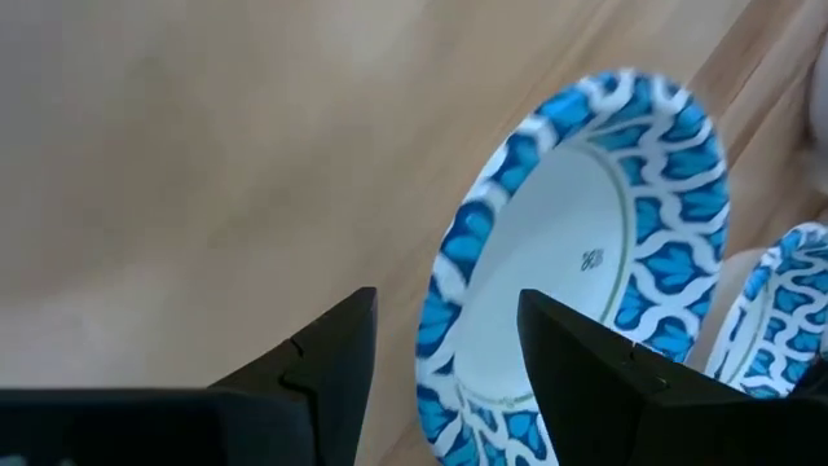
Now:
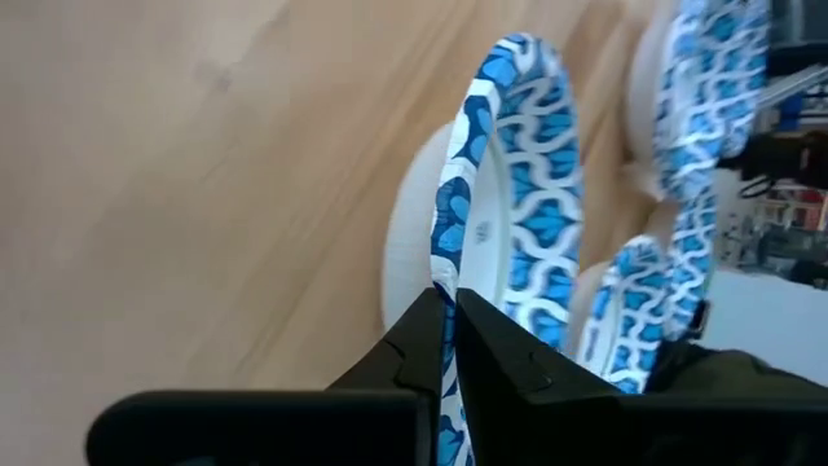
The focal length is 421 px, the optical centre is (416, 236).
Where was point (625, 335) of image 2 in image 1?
[771, 339]
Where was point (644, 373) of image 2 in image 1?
[790, 384]
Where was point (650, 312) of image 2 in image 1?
[806, 318]
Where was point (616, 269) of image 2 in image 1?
[778, 251]
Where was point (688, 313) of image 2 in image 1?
out of view
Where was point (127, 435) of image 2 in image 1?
on the gripper
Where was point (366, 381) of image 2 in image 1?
on the gripper
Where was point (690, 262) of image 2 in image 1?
out of view
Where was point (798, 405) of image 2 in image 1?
on the gripper
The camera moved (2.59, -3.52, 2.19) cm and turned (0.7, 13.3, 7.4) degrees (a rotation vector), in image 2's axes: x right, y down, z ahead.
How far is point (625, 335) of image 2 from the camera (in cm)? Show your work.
In image 1: (771, 339)
Lens distortion: small
Corrected for the turn = (771, 339) rotated by (-0.7, -13.3, -7.4) degrees = (638, 295)
Shift in y = 295 − 335 = -40 px
Pixels from centre = 295 − 236 = 59 px
Depth = (focal length × move down − pixels from centre × move ahead) ÷ shift = (421 × (-3.52) − 59 × 2.19) ÷ (-40) = (-1481.92 − 129.21) ÷ (-40) = -1611.13 ÷ (-40) = 40.3 cm
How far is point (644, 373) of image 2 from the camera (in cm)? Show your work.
In image 1: (790, 384)
Lens distortion: small
Corrected for the turn = (790, 384) rotated by (-0.7, -13.3, -7.4) degrees = (657, 330)
Shift in y = 330 − 373 = -43 px
Pixels from centre = 330 − 236 = 94 px
Depth = (focal length × move down − pixels from centre × move ahead) ÷ shift = (421 × (-3.52) − 94 × 2.19) ÷ (-43) = (-1481.92 − 205.86) ÷ (-43) = -1687.78 ÷ (-43) = 39.3 cm
